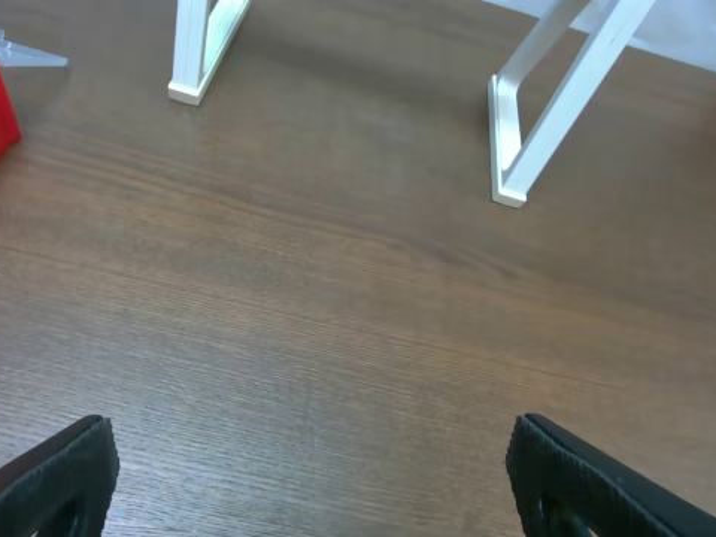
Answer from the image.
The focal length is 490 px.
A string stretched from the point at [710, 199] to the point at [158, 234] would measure 540 mm.
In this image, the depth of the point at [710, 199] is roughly 534 mm.
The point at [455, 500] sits 284 mm from the camera.
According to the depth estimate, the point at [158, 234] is 314 mm from the camera.
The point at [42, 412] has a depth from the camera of 238 mm.
